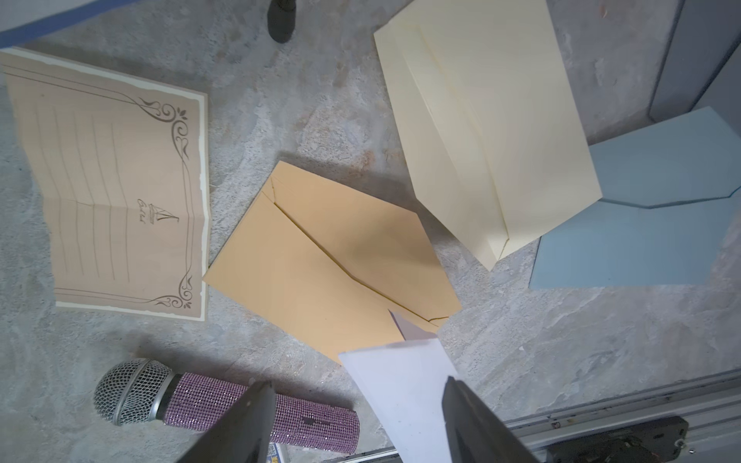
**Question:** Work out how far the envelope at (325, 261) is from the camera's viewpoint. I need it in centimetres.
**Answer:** About 23.9 cm.

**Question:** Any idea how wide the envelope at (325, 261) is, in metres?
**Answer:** That'd be about 0.152 m.

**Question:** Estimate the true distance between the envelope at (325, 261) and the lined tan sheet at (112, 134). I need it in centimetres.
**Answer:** The distance is about 18.3 cm.

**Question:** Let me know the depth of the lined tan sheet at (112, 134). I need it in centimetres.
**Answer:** Roughly 19.0 cm from the viewpoint.

